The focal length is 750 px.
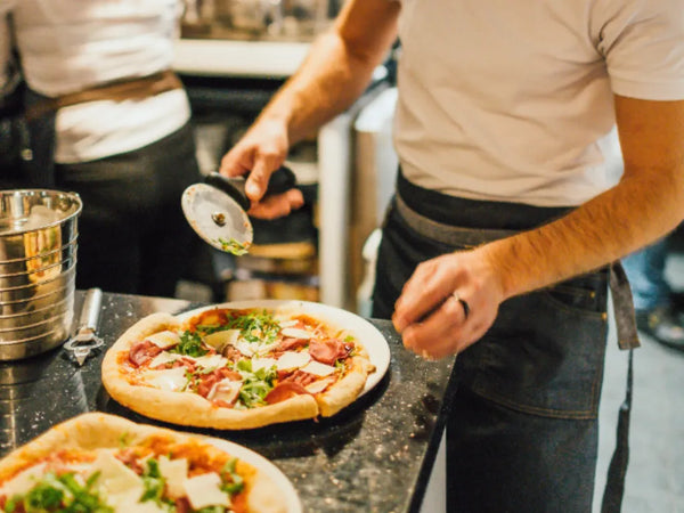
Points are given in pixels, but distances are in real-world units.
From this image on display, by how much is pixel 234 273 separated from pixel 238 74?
2.56 ft

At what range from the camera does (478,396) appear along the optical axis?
134cm

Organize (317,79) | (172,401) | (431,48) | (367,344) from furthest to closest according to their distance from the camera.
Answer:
(317,79)
(431,48)
(367,344)
(172,401)

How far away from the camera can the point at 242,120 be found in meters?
2.86

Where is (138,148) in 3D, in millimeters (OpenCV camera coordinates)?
(-521, -276, 1925)

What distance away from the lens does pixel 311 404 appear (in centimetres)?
93

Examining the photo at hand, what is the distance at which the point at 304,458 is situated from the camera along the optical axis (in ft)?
2.89

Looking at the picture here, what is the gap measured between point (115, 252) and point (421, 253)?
0.90 meters

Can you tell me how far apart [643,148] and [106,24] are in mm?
1278

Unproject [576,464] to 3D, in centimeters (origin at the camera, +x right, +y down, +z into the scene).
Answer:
(40, 35, 128)

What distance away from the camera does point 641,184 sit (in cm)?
111

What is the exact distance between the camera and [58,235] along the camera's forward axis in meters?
1.08

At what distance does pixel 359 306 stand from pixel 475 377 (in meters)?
1.42

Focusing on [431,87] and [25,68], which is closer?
[431,87]

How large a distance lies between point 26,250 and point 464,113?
0.76 meters

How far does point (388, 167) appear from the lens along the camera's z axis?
2686 millimetres

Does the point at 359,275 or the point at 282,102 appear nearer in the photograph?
the point at 282,102

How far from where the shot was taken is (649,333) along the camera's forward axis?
3.10 meters

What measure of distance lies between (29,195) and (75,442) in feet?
1.63

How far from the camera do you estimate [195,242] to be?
217cm

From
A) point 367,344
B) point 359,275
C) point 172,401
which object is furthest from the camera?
point 359,275

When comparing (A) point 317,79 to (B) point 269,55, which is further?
(B) point 269,55

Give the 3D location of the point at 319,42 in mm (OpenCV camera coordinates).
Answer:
(-50, -483, 1700)
